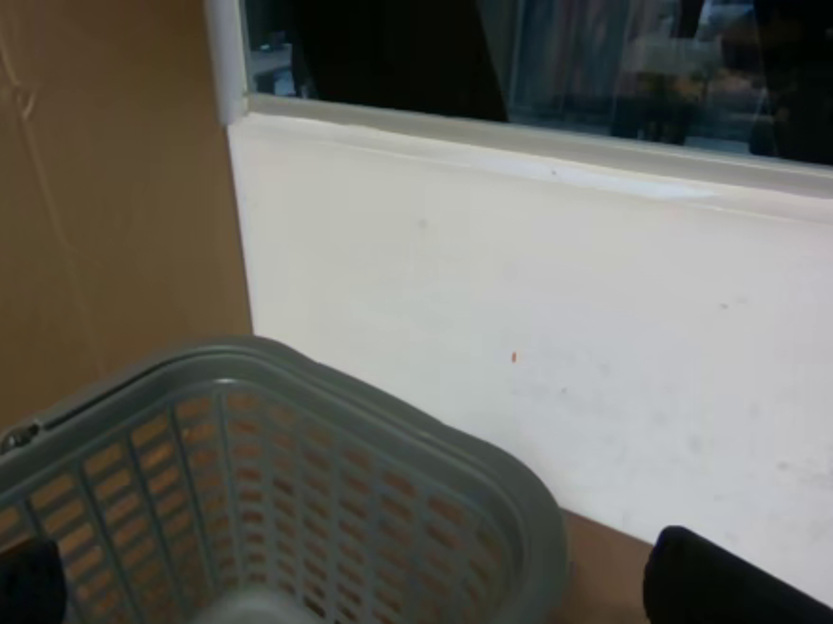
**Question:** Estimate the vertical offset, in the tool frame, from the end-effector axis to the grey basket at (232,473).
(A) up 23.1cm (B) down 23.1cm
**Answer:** (B) down 23.1cm

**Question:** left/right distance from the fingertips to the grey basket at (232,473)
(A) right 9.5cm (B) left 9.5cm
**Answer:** (B) left 9.5cm

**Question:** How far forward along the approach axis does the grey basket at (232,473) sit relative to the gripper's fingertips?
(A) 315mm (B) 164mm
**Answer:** (A) 315mm

